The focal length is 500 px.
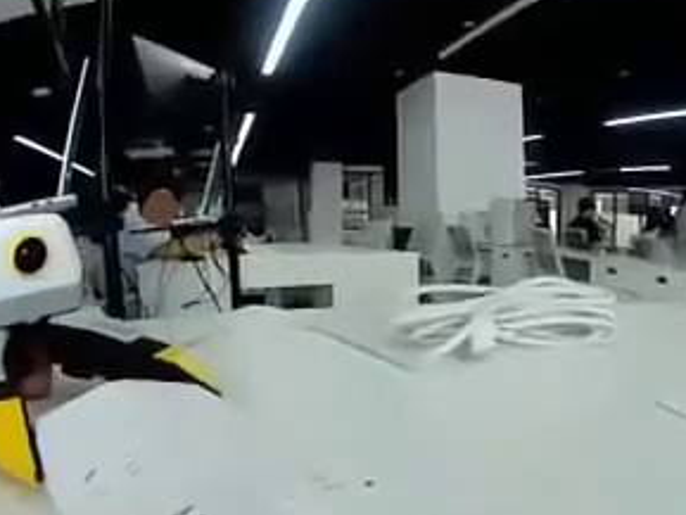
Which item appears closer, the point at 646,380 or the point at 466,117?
the point at 646,380

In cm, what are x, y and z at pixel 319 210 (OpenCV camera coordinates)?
(-28.1, -57.9, 604.7)

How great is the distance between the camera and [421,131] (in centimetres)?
446.7

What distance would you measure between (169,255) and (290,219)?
13.413 ft

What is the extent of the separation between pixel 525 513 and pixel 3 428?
8.91 inches

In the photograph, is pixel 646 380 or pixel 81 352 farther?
pixel 646 380

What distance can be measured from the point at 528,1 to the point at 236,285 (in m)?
3.228

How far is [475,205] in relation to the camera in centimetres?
421.4

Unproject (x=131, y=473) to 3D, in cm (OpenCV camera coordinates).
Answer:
(-7.5, 7.3, 15.3)

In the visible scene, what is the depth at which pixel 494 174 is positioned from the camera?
13.884 ft

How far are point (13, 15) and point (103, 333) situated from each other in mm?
3694

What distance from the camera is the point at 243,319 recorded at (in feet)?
1.891

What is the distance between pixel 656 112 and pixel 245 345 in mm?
5193

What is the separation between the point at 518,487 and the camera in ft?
0.579

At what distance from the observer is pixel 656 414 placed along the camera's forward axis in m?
0.257

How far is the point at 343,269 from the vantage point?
2214 millimetres

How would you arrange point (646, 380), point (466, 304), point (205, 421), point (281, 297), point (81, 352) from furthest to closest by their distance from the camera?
point (281, 297)
point (466, 304)
point (646, 380)
point (81, 352)
point (205, 421)

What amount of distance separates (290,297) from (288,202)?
4.038 metres

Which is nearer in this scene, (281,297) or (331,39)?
(281,297)

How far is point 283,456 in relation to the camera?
16.3 centimetres

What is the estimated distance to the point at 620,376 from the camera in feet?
1.117

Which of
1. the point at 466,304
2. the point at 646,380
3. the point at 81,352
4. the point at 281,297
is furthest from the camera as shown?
the point at 281,297

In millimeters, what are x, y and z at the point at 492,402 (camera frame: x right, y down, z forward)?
(90, 84, 282)
